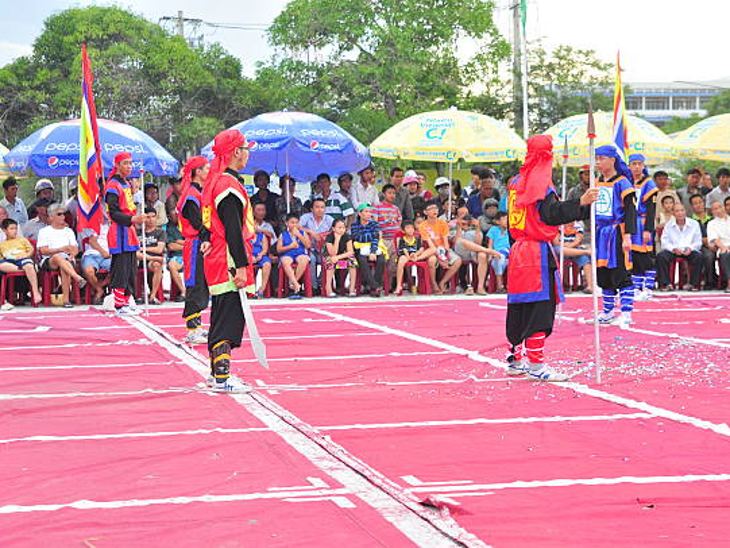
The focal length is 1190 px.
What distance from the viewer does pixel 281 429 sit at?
24.9 feet

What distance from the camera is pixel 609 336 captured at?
12720 mm

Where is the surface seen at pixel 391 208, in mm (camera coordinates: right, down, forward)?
(429, -1040, 18934)

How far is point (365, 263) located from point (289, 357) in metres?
7.28

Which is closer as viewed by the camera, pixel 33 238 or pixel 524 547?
pixel 524 547

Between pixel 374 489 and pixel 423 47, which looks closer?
pixel 374 489

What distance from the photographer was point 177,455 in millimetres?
6873

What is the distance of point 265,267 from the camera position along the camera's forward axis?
1821 cm

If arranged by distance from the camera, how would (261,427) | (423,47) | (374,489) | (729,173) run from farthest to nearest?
(423,47) > (729,173) > (261,427) > (374,489)

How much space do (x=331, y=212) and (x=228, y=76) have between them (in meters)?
27.5

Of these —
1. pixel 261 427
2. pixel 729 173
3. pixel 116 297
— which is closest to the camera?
pixel 261 427

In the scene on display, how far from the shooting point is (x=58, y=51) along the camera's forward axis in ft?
142

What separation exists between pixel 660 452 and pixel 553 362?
12.7 ft

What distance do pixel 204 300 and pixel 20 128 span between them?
3289 cm

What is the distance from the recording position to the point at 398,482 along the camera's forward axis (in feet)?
20.1

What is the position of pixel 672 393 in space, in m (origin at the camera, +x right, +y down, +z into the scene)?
(2.30, 0.89, 8.89)

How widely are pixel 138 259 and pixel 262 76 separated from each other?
24948 millimetres

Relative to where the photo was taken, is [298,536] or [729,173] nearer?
[298,536]

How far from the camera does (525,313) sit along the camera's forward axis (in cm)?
965

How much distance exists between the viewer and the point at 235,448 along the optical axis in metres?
7.02

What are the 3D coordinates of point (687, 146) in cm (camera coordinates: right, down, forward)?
(600, -237, 2212)

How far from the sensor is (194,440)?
7.29 meters

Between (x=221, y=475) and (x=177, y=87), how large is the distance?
37973mm
